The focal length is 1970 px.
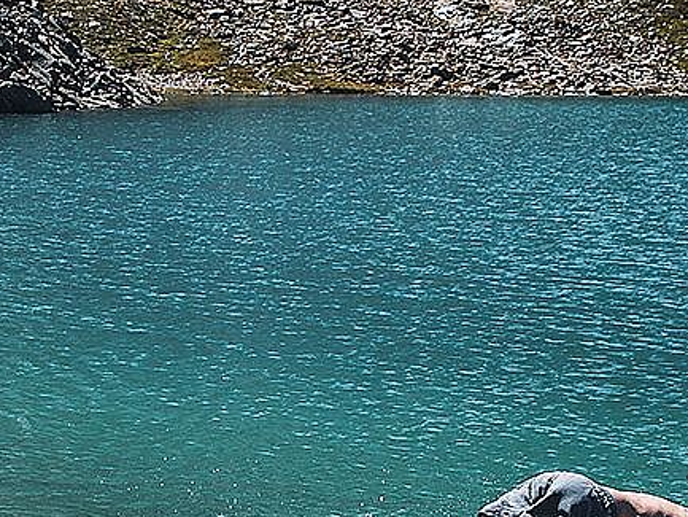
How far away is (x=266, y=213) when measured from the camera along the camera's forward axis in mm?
69671

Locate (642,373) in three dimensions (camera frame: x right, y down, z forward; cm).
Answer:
(567, 228, 4033)

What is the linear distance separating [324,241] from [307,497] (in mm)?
32796

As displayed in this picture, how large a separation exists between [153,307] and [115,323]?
9.02 feet

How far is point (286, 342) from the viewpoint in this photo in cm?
4323

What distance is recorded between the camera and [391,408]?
3623 cm

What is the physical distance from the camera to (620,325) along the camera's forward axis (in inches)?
1814

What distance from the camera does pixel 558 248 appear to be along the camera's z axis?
197 ft

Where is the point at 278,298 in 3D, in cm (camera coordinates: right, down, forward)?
(-170, 100, 4991)

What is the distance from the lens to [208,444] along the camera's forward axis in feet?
108

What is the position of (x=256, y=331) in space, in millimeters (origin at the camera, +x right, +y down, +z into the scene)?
(-2011, 1638, 44667)

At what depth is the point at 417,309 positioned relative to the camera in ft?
158

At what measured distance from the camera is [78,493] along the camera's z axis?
95.3 feet

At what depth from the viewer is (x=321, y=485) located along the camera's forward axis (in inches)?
1188

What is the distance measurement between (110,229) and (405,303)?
57.9ft
